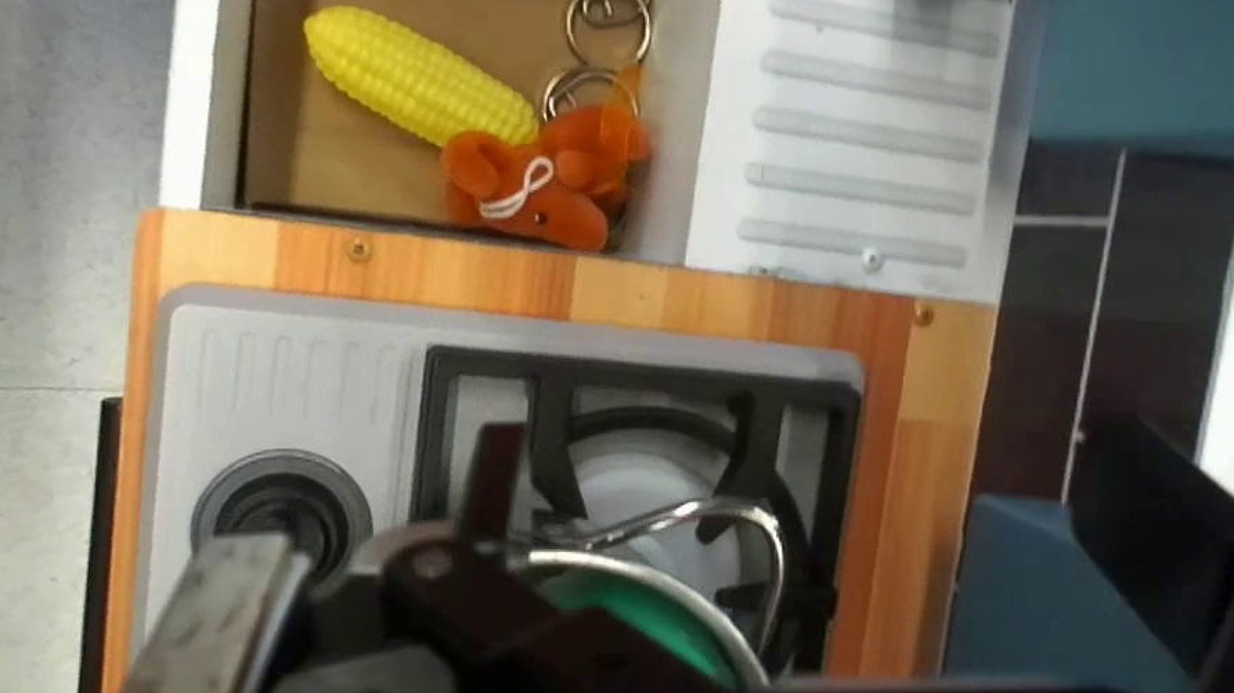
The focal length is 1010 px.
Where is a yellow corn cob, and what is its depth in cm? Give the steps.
Pixel: (382, 61)
Edges: (306, 20), (521, 143)
Apparent span = √((521 - 306)² + (143 - 20)²) = 248 px
Real span ≈ 8.5 cm
Depth = focal length · real span / apparent span = 1010 · 8.5 / 248 = 34.6 cm
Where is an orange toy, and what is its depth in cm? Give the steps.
Pixel: (542, 190)
Edges: (446, 146), (623, 184)
Apparent span = √((623 - 446)² + (184 - 146)²) = 181 px
Real span ≈ 6.1 cm
Depth = focal length · real span / apparent span = 1010 · 6.1 / 181 = 34.0 cm
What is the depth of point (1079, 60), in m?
0.288
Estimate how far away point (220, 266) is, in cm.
29.6
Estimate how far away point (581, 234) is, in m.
0.344
